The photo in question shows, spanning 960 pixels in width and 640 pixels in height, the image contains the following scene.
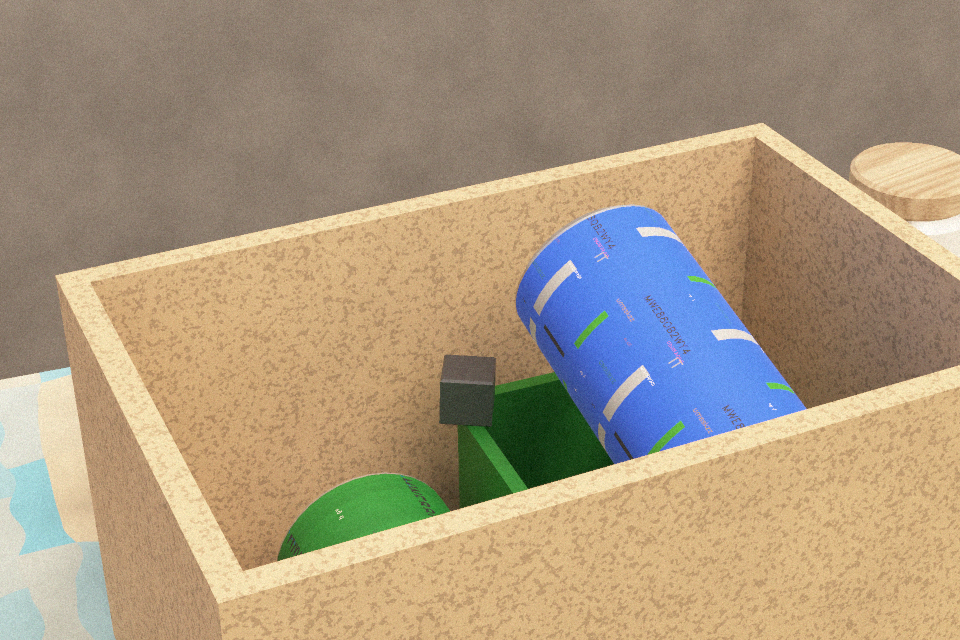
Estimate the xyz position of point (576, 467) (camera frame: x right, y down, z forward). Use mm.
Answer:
(41, 62, 723)

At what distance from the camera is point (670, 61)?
4.138ft

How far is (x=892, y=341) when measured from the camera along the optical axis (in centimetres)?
65.3

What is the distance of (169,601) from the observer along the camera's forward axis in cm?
54.2

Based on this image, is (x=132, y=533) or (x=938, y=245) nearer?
(x=132, y=533)

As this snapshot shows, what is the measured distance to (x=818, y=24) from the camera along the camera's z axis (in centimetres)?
128.8

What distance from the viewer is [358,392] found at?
68.8 cm

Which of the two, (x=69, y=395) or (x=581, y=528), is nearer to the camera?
(x=581, y=528)

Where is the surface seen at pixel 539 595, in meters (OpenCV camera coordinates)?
(0.018, 0.082, 0.512)

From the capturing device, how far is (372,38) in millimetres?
1174

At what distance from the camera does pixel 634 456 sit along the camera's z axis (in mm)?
583

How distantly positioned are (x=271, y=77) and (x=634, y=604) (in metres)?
0.707

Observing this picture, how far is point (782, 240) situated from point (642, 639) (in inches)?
8.99

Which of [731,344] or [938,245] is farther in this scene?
[938,245]

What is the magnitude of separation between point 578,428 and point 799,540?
176 mm

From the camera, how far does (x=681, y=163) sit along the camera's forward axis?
0.702m

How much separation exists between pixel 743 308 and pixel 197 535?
1.106 feet
